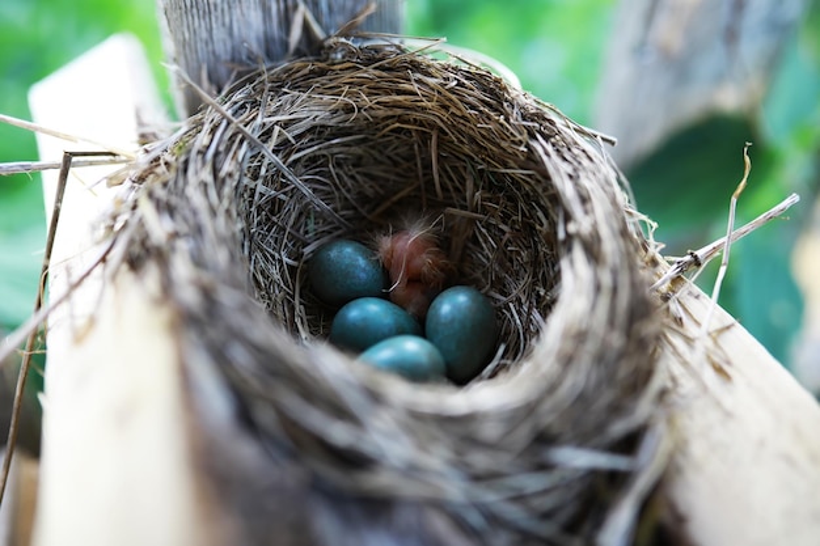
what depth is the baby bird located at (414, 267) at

roughly 33 centimetres

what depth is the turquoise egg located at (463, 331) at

roughly 30 centimetres

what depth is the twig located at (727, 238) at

roughly 28 centimetres

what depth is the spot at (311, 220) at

roughly 34 centimetres

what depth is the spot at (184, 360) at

roughly 23 centimetres

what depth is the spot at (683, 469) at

roughly 25 centimetres

